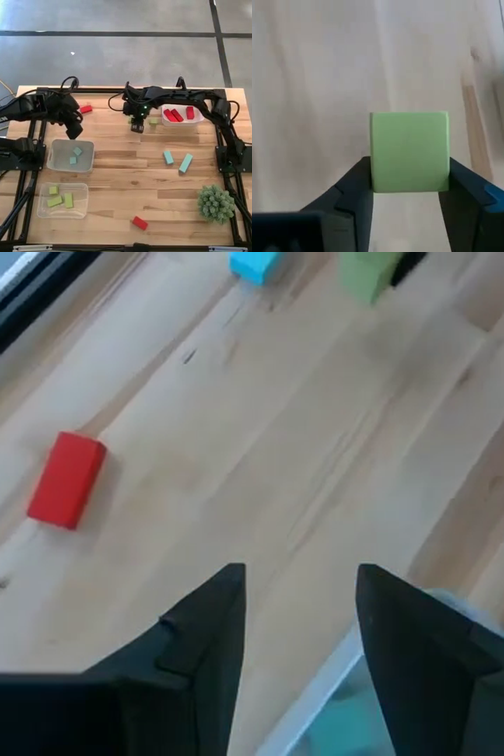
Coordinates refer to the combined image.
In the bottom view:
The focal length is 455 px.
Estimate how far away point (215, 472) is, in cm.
30.3
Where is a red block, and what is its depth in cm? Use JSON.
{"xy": [67, 480], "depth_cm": 28.3}
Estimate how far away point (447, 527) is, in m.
0.302
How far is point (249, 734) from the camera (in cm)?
27.1
